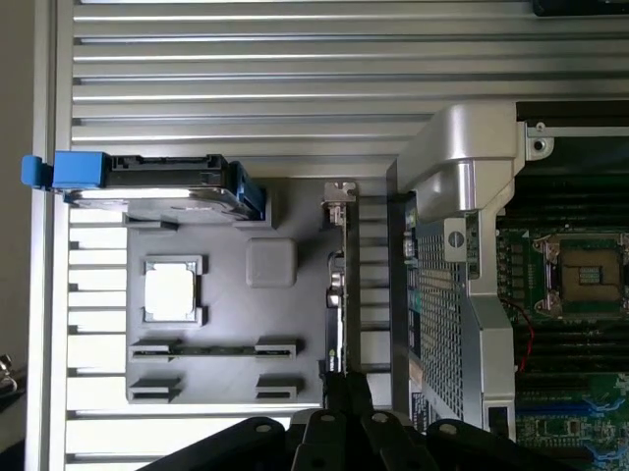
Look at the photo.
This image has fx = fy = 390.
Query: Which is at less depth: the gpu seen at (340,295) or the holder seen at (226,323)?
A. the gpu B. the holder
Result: A
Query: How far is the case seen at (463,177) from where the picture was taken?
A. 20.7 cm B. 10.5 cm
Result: A
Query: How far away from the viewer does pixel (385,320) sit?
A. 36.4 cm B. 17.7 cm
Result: A
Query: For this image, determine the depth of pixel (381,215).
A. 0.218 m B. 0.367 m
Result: B
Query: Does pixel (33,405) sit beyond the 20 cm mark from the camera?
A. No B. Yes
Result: B
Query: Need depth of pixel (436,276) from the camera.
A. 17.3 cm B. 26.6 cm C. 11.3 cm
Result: B
